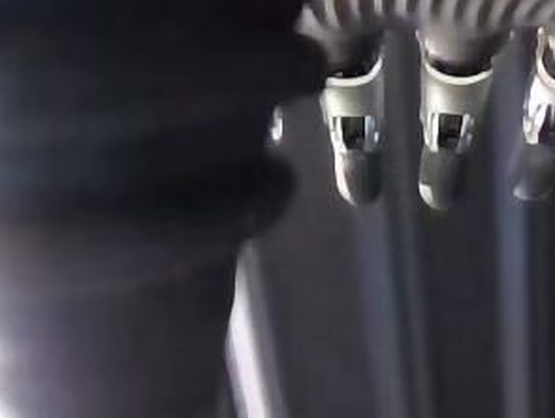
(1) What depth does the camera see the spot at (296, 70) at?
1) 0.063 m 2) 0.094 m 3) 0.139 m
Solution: 1
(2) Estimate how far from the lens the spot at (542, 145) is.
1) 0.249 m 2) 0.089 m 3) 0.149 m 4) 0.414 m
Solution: 3
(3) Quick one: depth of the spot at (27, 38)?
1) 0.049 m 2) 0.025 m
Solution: 1
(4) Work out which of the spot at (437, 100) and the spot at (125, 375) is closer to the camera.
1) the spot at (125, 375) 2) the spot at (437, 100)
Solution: 1
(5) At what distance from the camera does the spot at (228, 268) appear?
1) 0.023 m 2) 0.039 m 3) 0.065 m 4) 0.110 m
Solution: 3
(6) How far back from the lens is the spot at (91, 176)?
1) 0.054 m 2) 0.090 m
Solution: 1
